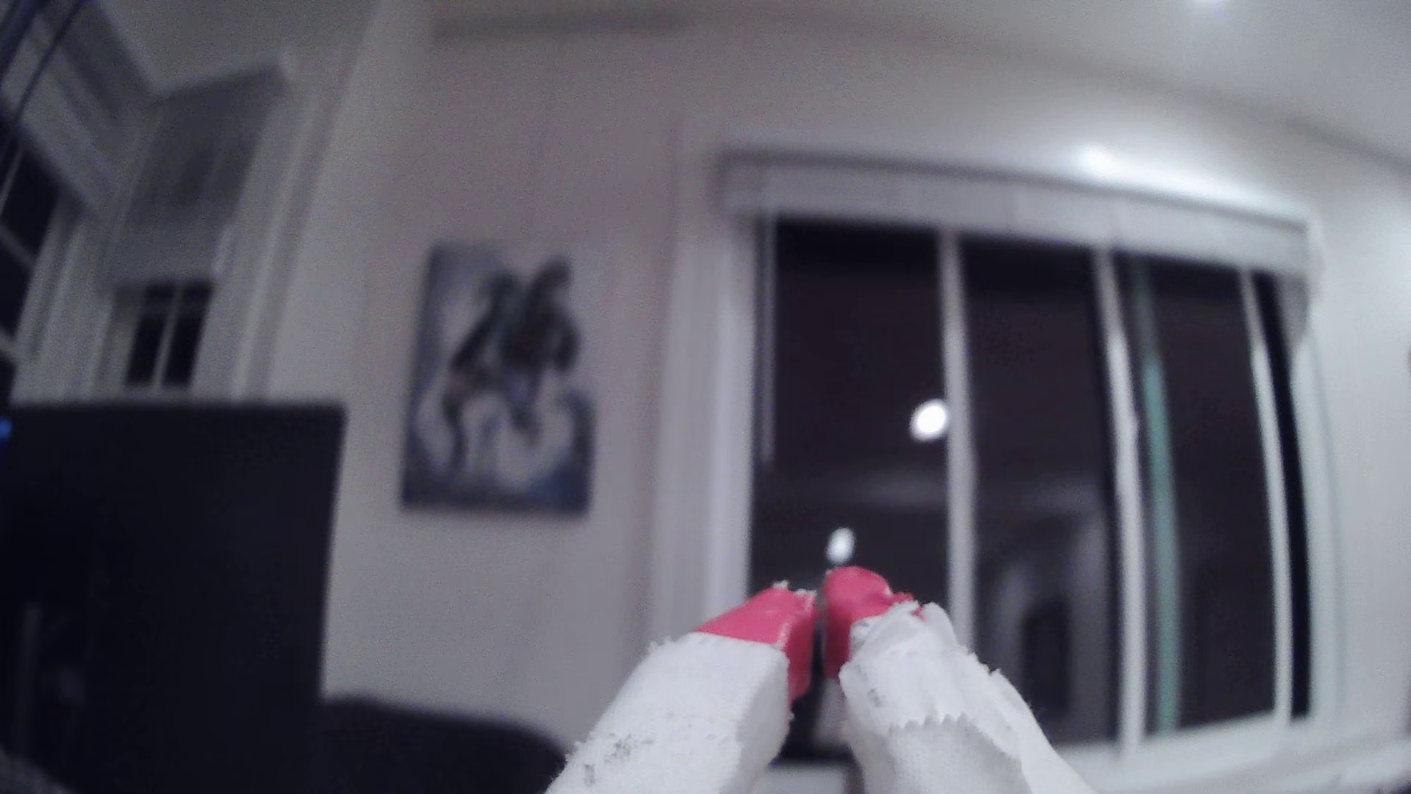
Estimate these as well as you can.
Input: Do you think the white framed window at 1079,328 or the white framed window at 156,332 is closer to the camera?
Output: white framed window at 156,332
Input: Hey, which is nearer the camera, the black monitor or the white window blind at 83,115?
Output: black monitor
